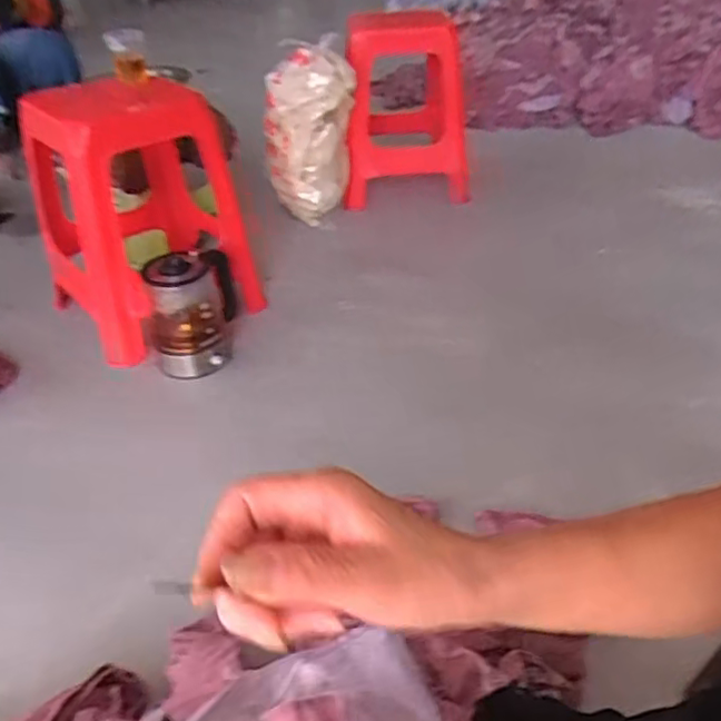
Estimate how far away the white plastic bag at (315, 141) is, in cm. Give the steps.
Edges: (321, 37), (315, 226)
True span ≈ 45.6 cm
Span in pixels = √((321 - 315)² + (226 - 37)²) = 189 px
Focal length ≈ 680 px
Depth = focal length · true span / span in pixels = 680 · 45.6 / 189 = 164.1 cm
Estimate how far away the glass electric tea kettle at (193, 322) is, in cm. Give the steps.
Edges: (188, 251), (188, 379)
True span ≈ 22.9 cm
Span in pixels = 379 - 251 = 128 px
Depth = focal length · true span / span in pixels = 680 · 22.9 / 128 = 121.7 cm
